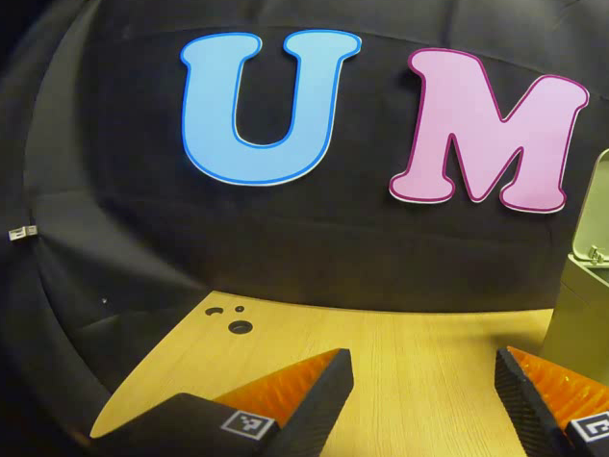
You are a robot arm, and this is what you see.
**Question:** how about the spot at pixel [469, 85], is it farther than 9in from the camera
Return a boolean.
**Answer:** true

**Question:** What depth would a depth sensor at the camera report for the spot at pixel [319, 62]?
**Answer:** roughly 16.7in

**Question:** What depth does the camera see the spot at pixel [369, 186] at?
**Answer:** roughly 20.4in

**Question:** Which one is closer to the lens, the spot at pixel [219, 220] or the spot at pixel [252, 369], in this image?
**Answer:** the spot at pixel [252, 369]

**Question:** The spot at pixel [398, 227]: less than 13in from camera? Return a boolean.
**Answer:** false

